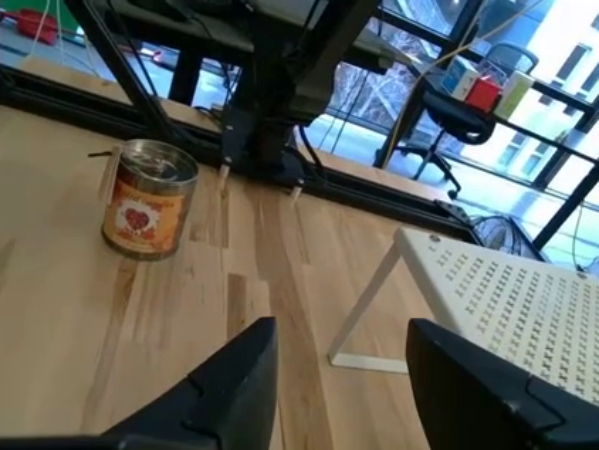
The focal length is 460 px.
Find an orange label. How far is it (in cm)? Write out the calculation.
Pixel: (142, 213)
Endpoints: (107, 210), (176, 228)
Size in the image = sqrt((176 - 107)^2 + (228 - 210)^2) = 71 px
Physical size ≈ 6.3 cm
Depth = focal length * physical size / size in the image = 460 * 6.3 / 71 = 40.8 cm
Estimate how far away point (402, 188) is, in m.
0.860
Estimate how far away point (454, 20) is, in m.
3.499
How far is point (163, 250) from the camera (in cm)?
44.9
